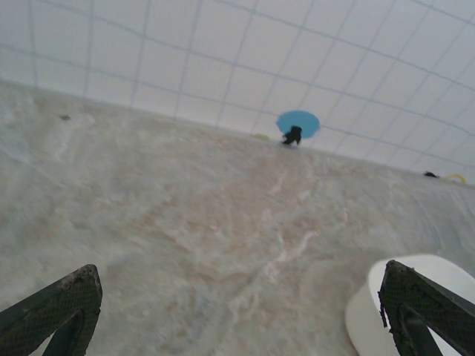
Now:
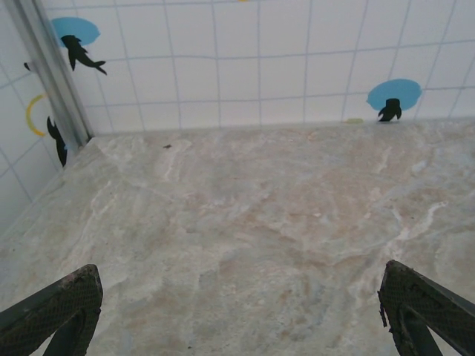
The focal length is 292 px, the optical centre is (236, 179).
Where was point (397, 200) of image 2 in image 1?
[282, 224]
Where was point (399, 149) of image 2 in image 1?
[293, 175]
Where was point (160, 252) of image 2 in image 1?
[37, 248]
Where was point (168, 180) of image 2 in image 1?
[60, 160]
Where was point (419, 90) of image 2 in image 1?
[318, 125]
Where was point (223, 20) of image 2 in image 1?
[160, 0]
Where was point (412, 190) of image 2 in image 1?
[295, 216]
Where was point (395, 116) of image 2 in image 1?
[295, 142]
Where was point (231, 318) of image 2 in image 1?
[112, 330]
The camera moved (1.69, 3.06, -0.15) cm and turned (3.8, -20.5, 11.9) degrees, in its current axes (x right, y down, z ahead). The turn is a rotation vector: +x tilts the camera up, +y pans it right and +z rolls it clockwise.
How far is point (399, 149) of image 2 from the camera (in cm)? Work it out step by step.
Match in image 1: (293, 175)
Lens distortion: small
Corrected for the turn = (293, 175) rotated by (-3.8, 20.5, -11.9) degrees = (414, 170)
Parallax in y = 170 - 149 = 21 px
Pixels from centre = 170 - 179 = -9 px
Depth = (focal length * move down - pixels from centre * move ahead) / parallax = (292 * 3.06 - (-9) * (-0.15)) / 21 = (893.52 - 1.35) / 21 = 892.17 / 21 = 42.5 cm
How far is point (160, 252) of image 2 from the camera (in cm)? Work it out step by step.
Match in image 1: (37, 248)
Lens distortion: small
Corrected for the turn = (37, 248) rotated by (-3.8, 20.5, -11.9) degrees = (179, 282)
Parallax in y = 282 - 252 = 30 px
Pixels from centre = 282 - 179 = 103 px
Depth = (focal length * move down - pixels from centre * move ahead) / parallax = (292 * 3.06 - 103 * (-0.15)) / 30 = (893.52 - (-15.45)) / 30 = 908.97 / 30 = 30.3 cm
